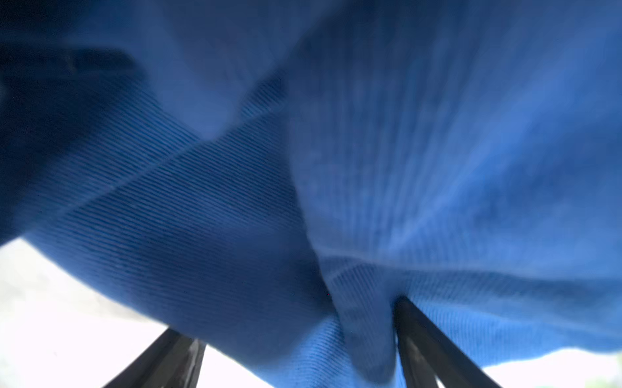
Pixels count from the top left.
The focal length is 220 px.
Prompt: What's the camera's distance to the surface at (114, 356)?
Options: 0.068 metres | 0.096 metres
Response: 0.096 metres

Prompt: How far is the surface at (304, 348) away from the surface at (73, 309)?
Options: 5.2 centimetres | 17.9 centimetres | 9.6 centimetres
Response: 9.6 centimetres

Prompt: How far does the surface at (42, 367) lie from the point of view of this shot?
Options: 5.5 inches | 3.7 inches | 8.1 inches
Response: 3.7 inches

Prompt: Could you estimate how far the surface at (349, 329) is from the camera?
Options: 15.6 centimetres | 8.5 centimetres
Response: 8.5 centimetres

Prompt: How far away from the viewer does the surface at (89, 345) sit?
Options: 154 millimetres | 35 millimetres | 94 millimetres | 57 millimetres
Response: 94 millimetres

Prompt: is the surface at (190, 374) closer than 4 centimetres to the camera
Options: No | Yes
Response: No

